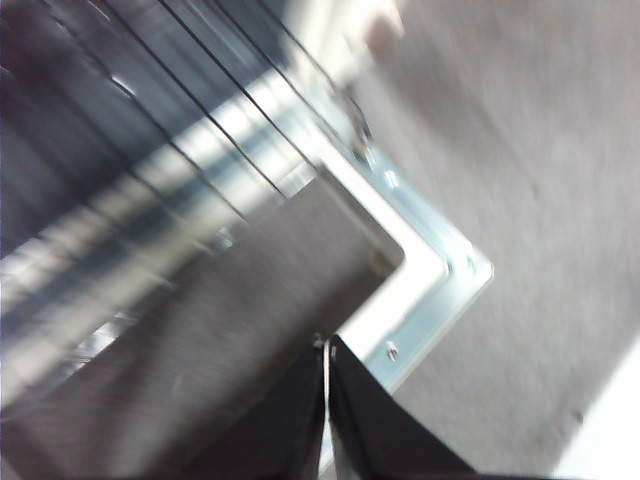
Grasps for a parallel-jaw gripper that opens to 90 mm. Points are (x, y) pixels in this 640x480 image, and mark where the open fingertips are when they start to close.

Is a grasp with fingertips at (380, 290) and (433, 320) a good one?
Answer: No

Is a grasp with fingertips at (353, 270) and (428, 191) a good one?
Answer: Yes

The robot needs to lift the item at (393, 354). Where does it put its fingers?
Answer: [[352, 272], [460, 338]]

